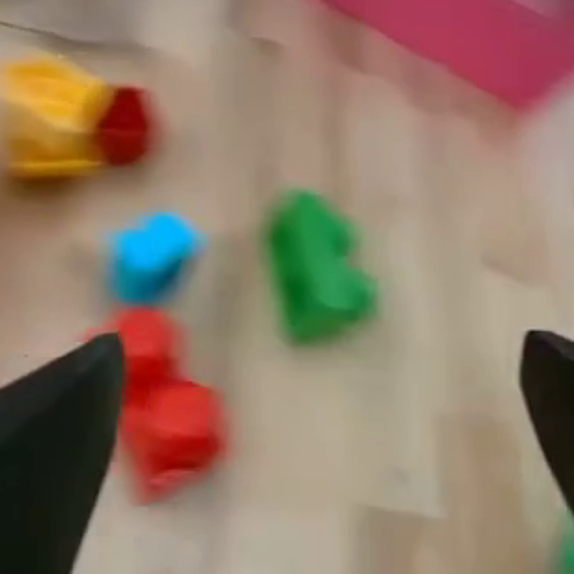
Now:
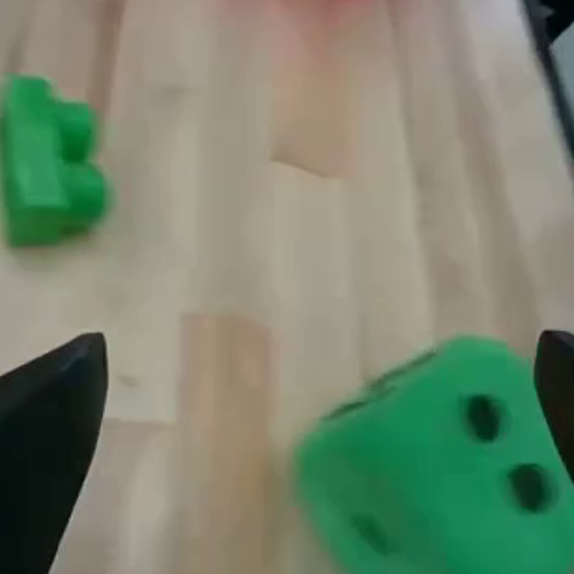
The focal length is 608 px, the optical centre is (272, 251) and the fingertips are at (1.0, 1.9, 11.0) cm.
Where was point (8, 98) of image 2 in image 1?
[288, 209]
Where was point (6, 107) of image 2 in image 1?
[288, 217]
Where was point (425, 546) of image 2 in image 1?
out of view
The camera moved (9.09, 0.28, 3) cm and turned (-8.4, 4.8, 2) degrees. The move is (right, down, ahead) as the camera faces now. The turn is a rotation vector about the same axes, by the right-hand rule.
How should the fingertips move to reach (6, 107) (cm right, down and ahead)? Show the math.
Same point in image 1: (288, 217)
Lens distortion: small
Without the rotation = (288, 217) rotated by (8.4, -4.8, -2) degrees = (234, 126)
Parallax in x = 234 − 6 = 228 px
Pixels from centre = 234 − 272 = -38 px
Depth = (focal length × move right − pixels from centre × move ahead) / parallax = (608 × 9.09 − (-38) × 3) / 228 = (5526.72 − (-114)) / 228 = 5640.72 / 228 = 24.7 cm
Right of the camera = (x − centre x) × depth / focal length = (6 − 272) × 24.7 / 608 = -10.8 cm
Down from the camera = (y − centre y) × depth / focal length = (107 − 251) × 24.7 / 608 = -5.8 cm
From the fingertips = (right, down, depth) − fingertips = (-10.8, -5.8, 24.7) − (1.0, 1.9, 11.0) = (-11.8, -7.7, 13.7) cm
If I closed now, would that point be between the fingertips? no
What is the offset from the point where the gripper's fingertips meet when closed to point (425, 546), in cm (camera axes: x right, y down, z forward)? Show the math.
Same point in image 1: out of view, so can't triangulate
Depth ≈ 19.0 cm
Right of the camera = (x − centre x) × depth / focal length = (425 − 272) × 19.0 / 608 = 4.8 cm
Down from the camera = (y − centre y) × depth / focal length = (546 − 251) × 19.0 / 608 = 9.2 cm
From the fingertips = (right, down, depth) − fingertips = (4.8, 9.2, 19.0) − (1.0, 1.9, 11.0) = (3.8, 7.3, 8.0) cm
If I closed now, would that point be between the fingertips? no
